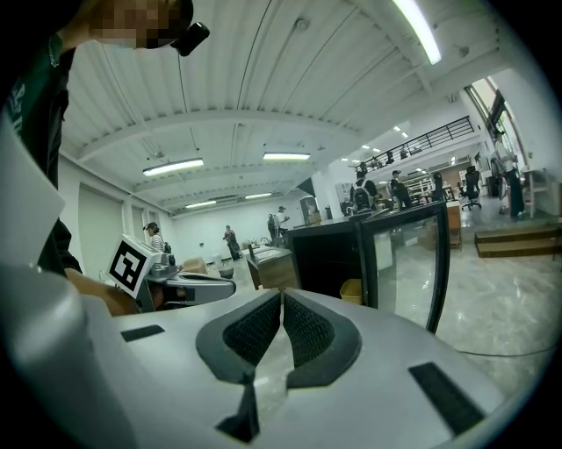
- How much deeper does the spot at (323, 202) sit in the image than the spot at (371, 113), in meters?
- Around 2.68 meters, I think.
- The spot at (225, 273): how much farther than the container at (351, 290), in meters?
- 2.62 meters more distance.
